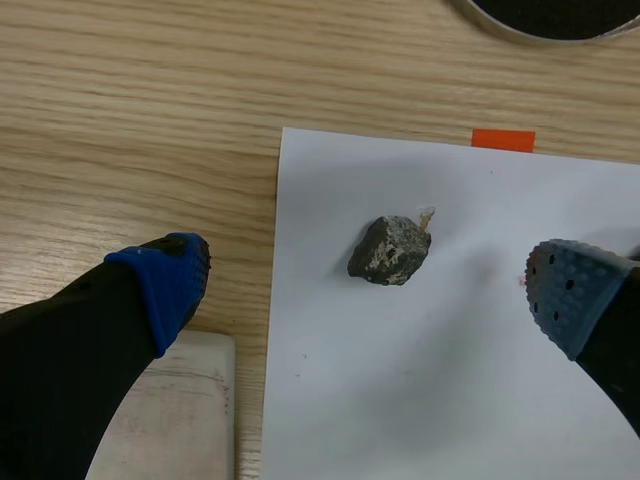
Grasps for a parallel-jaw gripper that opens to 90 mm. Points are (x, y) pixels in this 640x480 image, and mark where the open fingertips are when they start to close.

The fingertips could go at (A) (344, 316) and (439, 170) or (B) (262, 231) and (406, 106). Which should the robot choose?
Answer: A

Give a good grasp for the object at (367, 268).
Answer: [[341, 209], [433, 284]]

